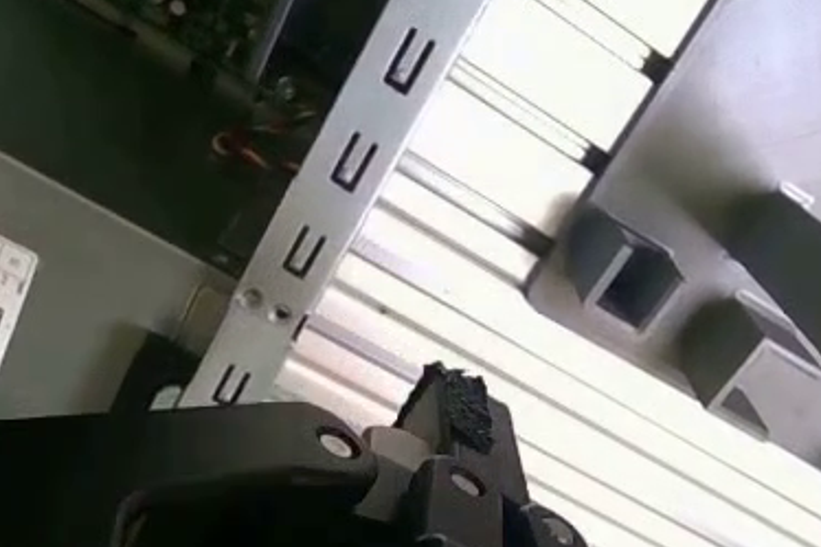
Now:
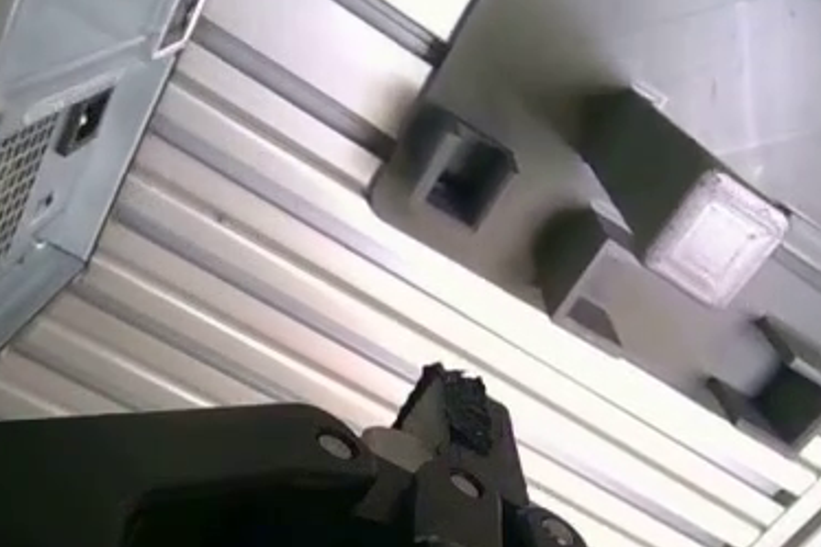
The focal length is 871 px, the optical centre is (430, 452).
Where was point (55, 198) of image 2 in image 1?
hidden
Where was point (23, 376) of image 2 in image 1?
hidden
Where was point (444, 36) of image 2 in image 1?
[605, 146]
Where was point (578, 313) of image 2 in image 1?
[730, 401]
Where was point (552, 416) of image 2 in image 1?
[683, 486]
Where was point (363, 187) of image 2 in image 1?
[519, 282]
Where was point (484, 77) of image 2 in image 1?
[640, 183]
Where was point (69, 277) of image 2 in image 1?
hidden
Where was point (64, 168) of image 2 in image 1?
hidden
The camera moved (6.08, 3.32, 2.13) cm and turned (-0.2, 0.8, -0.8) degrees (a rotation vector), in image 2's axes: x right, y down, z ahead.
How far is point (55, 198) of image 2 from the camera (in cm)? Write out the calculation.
In image 1: hidden, so can't triangulate
Depth by eye ≈ 31.7 cm
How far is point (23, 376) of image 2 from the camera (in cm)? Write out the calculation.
In image 1: hidden, so can't triangulate
Depth by eye ≈ 39.0 cm
